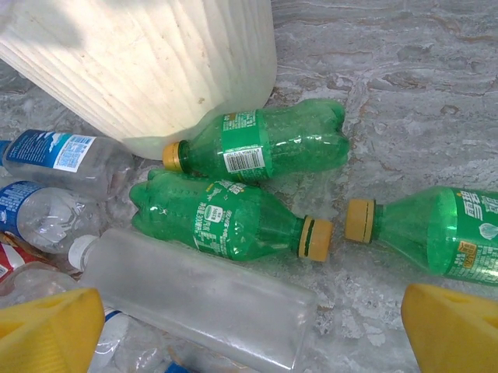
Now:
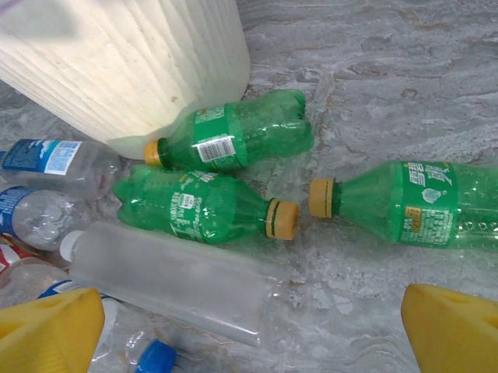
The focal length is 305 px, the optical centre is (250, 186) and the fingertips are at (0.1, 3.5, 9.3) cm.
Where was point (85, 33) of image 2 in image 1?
[117, 26]
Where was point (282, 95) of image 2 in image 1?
[320, 107]
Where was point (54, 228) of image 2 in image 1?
[62, 231]
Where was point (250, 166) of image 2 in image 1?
[276, 178]
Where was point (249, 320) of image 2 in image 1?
[280, 352]
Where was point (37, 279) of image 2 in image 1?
[43, 286]
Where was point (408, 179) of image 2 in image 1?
[463, 210]
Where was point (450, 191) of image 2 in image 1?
out of view
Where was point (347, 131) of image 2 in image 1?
[381, 146]
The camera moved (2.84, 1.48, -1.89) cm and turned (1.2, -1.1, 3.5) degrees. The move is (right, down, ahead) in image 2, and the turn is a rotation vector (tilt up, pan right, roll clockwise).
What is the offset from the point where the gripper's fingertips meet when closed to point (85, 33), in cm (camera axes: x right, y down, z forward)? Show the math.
Match in image 1: (117, 26)
Lens distortion: small
Without the rotation = (117, 26) rotated by (-1.2, 1.1, -3.5) degrees = (116, 43)
Shift in x = 116 − 85 = 31 px
Pixels from centre = 116 − 250 = -134 px
Depth = (focal length × move right − pixels from centre × move ahead) ÷ shift = (305 × 2.84 − (-134) × (-1.89)) ÷ 31 = (866.2 − 253.26) ÷ 31 = 612.94 ÷ 31 = 19.8 cm
Right of the camera ≈ -10.9 cm
Down from the camera ≈ -10.1 cm
From the fingertips = (right, down, depth) − fingertips = (-10.9, -10.1, 19.8) − (0.1, 3.5, 9.3) = (-11.0, -13.6, 10.5) cm
If I closed now, would that point be between the fingertips? no
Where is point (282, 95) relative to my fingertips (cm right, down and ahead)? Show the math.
Match in image 1: (320, 107)
Lens distortion: small
Without the rotation = (320, 107) rotated by (-1.2, 1.1, -3.5) degrees = (321, 109)
Shift in x = 321 − 282 = 39 px
Pixels from centre = 321 − 250 = 71 px
Depth = (focal length × move right − pixels from centre × move ahead) ÷ shift = (305 × 2.84 − 71 × (-1.89)) ÷ 39 = (866.2 − (-134.19)) ÷ 39 = 1000.39 ÷ 39 = 25.7 cm
Right of the camera = (x − centre x) × depth ÷ focal length = (282 − 250) × 25.7 ÷ 305 = 2.7 cm
Down from the camera = (y − centre y) × depth ÷ focal length = (95 − 186) × 25.7 ÷ 305 = -7.7 cm
From the fingertips = (right, down, depth) − fingertips = (2.7, -7.7, 25.7) − (0.1, 3.5, 9.3) = (2.6, -11.2, 16.4) cm
If I closed now, would that point be between the fingertips? no
